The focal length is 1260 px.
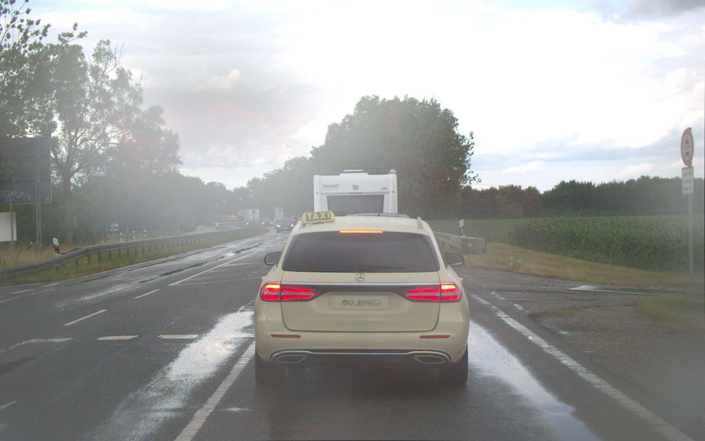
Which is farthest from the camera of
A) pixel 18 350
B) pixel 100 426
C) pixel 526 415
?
pixel 18 350

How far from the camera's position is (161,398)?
1009 centimetres

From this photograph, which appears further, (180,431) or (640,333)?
(640,333)

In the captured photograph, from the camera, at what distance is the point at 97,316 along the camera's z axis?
19105mm

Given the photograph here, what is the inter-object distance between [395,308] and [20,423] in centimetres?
297

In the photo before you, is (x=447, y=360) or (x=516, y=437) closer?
(x=516, y=437)

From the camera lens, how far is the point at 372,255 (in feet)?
32.7

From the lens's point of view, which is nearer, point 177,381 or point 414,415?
point 414,415

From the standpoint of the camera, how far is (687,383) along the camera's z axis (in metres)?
11.7

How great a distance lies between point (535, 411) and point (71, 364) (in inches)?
208

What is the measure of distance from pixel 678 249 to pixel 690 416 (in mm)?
32601

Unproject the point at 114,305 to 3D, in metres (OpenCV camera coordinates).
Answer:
(-4.12, 1.55, 21.96)

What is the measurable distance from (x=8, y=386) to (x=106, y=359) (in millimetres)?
2226

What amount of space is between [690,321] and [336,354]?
9.35 meters

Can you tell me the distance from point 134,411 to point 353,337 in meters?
1.77

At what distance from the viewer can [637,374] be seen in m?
12.2

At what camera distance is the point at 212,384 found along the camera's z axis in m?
10.8

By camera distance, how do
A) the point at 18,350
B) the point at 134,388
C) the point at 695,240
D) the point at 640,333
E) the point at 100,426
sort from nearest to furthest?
the point at 100,426
the point at 134,388
the point at 18,350
the point at 640,333
the point at 695,240

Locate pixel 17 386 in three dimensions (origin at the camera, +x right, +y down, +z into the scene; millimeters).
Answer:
(-2900, 1473, 10970)

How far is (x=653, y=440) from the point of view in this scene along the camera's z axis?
8.05 meters

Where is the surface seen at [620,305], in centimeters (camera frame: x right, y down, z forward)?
(472, 155, 2197)

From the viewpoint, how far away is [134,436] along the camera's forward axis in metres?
8.30

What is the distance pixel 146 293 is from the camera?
2542 cm
